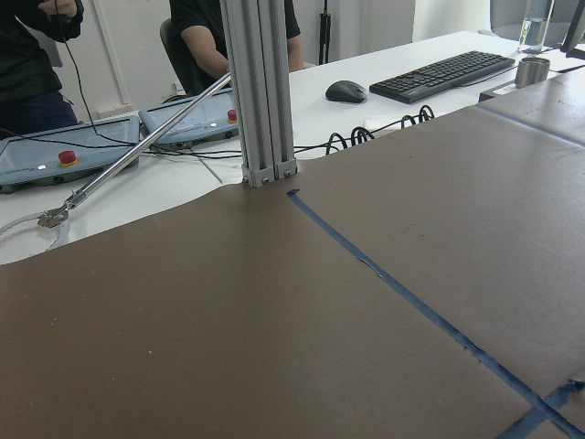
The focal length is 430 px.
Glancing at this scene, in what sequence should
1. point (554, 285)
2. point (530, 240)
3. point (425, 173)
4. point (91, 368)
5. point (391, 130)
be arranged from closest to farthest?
point (91, 368), point (554, 285), point (530, 240), point (425, 173), point (391, 130)

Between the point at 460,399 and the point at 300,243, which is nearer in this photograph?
the point at 460,399

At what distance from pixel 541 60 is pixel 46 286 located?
0.939 metres

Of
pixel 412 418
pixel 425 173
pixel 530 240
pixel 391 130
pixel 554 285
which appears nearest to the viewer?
pixel 412 418

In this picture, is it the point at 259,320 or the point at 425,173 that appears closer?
the point at 259,320

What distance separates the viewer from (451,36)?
1.523 metres

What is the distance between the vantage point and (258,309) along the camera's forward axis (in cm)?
38.3

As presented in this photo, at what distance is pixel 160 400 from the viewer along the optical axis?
315 millimetres

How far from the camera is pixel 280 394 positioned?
0.312 metres

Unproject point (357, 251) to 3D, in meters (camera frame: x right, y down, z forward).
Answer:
(0.067, 0.030, 0.439)

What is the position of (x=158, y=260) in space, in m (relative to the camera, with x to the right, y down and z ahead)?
(-0.142, 0.040, 0.450)

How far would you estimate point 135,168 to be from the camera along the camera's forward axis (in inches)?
33.30

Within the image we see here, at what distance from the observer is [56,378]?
0.338 m

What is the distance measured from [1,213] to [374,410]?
725 mm

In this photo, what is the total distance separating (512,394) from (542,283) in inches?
5.10

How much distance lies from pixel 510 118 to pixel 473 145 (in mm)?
123

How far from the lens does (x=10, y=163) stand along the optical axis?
2.729ft

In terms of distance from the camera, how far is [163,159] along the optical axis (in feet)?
2.863

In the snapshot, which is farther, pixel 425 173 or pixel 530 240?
pixel 425 173

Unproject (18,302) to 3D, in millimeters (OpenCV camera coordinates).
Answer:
(-267, 78, 413)

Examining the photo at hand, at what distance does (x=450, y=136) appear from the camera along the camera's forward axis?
64.1 centimetres

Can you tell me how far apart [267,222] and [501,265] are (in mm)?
248

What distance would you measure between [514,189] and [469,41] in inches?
45.00
